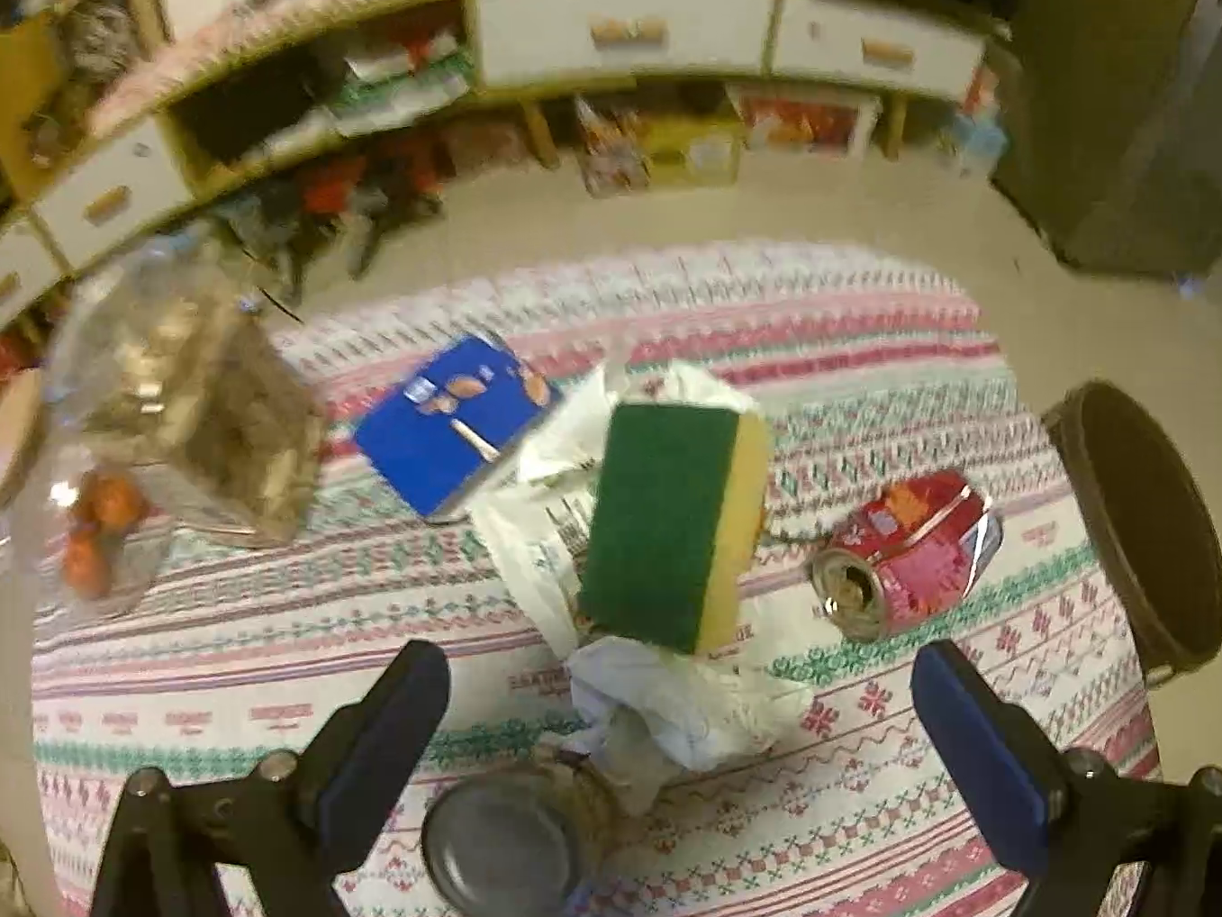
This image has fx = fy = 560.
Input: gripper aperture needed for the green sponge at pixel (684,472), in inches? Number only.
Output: 2.4
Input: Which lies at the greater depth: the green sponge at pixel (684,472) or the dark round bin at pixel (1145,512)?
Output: dark round bin
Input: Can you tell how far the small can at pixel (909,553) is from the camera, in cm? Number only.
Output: 22.3
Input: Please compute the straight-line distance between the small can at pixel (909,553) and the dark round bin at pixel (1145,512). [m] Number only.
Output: 0.405
